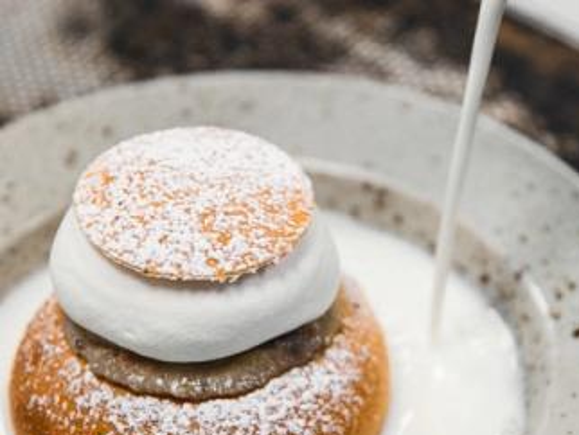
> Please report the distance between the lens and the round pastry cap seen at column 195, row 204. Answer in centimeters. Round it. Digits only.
40
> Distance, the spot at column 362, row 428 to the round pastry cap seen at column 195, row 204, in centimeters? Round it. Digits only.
8
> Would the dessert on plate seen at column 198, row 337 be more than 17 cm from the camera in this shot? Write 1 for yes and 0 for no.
1
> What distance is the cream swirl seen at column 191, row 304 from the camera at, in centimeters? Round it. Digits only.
39
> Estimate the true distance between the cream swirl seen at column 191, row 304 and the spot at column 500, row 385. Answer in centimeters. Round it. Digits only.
10
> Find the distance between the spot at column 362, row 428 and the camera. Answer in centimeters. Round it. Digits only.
43
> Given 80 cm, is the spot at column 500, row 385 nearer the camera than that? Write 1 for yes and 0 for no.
1
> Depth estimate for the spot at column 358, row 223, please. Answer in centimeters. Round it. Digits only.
50
